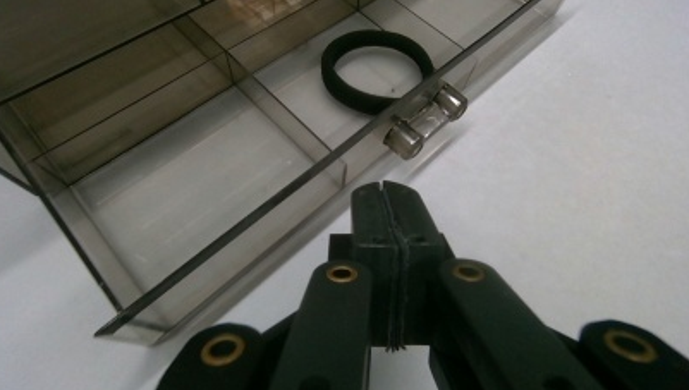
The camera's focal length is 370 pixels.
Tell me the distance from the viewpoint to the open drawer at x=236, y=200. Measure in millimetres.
It's roughly 134 millimetres from the lens.

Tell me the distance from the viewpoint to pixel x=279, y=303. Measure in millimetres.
It's roughly 119 millimetres from the lens.

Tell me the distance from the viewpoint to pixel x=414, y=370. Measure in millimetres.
It's roughly 111 millimetres from the lens.

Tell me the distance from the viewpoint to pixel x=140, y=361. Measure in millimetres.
It's roughly 109 millimetres from the lens.

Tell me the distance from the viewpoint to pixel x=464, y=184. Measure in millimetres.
It's roughly 142 millimetres from the lens.

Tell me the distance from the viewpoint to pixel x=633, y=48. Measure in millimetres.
It's roughly 181 millimetres from the lens.

